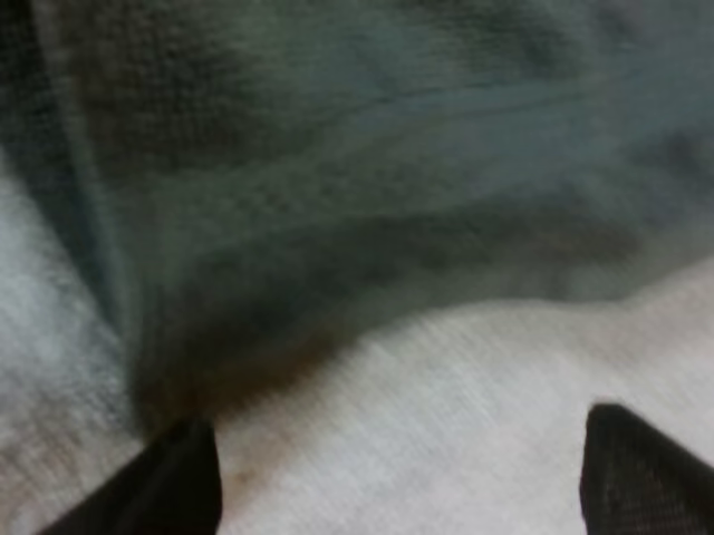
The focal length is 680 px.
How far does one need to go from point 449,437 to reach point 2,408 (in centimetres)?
11.4

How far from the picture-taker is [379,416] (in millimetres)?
179

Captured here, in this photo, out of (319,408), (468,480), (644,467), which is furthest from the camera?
(468,480)

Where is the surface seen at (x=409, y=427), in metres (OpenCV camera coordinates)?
(0.010, 0.040, 0.185)

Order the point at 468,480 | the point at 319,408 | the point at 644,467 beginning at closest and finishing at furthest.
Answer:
the point at 644,467 → the point at 319,408 → the point at 468,480

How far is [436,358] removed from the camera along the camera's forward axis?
0.619 ft

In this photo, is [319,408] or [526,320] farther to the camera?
[526,320]

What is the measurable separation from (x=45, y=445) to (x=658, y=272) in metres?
0.202

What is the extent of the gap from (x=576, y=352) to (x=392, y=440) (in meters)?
0.076

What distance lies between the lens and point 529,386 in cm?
21.1

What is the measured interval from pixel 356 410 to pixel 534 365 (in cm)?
6.7

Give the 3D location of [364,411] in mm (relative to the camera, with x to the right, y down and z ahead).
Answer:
(-2, 34, 176)

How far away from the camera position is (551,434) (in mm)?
217

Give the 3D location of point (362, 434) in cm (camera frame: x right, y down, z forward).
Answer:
(-0.2, 4.0, 17.6)

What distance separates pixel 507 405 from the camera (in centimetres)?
20.6

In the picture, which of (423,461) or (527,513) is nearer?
(423,461)

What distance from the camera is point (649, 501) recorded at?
0.070 metres

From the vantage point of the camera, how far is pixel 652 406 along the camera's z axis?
24.7cm

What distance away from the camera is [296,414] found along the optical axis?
16.5cm

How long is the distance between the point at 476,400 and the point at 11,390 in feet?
0.399

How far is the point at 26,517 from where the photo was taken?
5.21 inches

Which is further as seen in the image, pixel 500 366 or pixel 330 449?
pixel 500 366
